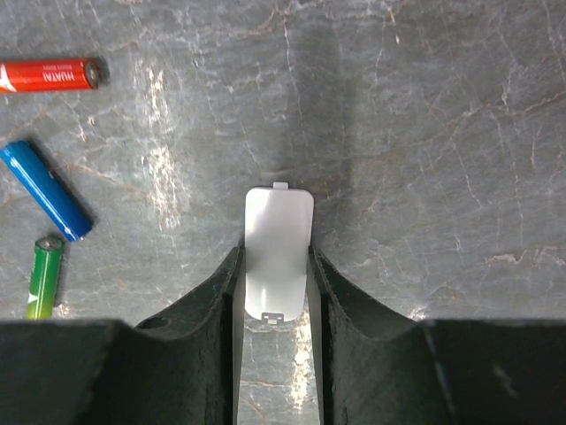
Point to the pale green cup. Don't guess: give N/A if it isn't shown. N/A
What is the depth value of the surface at <277, 95>? Report lengths in centimetres. Roughly is fine. 13 cm
depth of the surface at <422, 161>
Report lengths in centimetres. Roughly is fine. 13 cm
